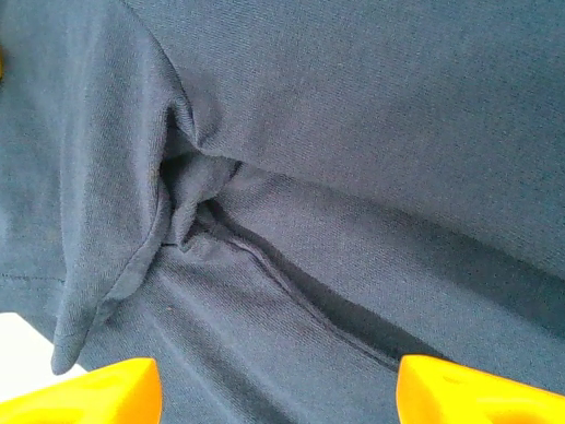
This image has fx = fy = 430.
In this photo, of point (59, 74) and point (86, 80), the one closer to the camera is point (86, 80).
Point (287, 226) sits 13.8 cm from the camera.
The estimated depth of point (325, 324) from the camera is 13.3 cm.
Point (338, 263) is at a depth of 13.0 cm.
